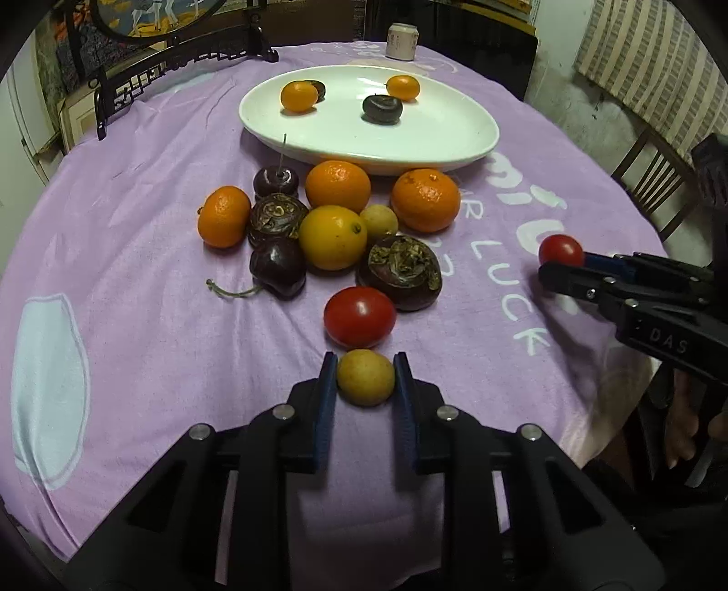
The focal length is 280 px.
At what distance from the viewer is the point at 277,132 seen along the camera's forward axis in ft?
0.714

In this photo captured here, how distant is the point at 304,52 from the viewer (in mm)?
430

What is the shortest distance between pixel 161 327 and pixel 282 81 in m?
0.291

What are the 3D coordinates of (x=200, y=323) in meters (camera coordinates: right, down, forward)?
(-0.087, 0.019, 0.130)

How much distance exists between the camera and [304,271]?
0.458ft

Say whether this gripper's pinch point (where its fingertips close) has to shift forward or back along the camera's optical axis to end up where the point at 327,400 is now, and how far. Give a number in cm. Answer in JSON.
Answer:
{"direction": "back", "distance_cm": 3.7}

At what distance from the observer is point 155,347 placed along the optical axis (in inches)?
4.68

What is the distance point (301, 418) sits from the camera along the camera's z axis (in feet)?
0.258

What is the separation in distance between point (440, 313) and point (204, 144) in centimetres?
26.2

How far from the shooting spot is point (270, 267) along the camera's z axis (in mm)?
131

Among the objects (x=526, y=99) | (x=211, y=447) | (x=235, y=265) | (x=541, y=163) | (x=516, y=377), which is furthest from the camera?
(x=526, y=99)

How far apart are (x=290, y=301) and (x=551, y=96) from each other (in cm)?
179.1

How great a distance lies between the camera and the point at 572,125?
1009 mm

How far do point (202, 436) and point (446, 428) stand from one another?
7.3 centimetres

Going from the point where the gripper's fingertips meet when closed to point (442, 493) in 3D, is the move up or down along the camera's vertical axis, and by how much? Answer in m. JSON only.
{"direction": "down", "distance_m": 0.055}

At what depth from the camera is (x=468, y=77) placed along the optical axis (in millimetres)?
410

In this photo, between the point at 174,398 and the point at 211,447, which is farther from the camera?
the point at 174,398

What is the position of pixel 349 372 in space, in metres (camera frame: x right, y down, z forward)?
(-0.006, 0.034, 0.110)

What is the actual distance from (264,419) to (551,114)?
1830 mm

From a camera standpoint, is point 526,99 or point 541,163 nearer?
point 541,163

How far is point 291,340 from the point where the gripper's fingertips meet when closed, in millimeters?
36

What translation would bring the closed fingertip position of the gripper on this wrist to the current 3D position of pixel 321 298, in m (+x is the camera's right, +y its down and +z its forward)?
(-0.022, -0.029, 0.016)

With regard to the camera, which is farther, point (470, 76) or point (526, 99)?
point (526, 99)

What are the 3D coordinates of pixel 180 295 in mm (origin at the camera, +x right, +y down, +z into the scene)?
(-106, 4, 137)

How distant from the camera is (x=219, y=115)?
0.821 feet

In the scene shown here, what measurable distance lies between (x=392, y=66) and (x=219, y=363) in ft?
1.748

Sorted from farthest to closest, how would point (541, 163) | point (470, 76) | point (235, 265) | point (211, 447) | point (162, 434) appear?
point (470, 76) > point (541, 163) > point (235, 265) > point (162, 434) > point (211, 447)
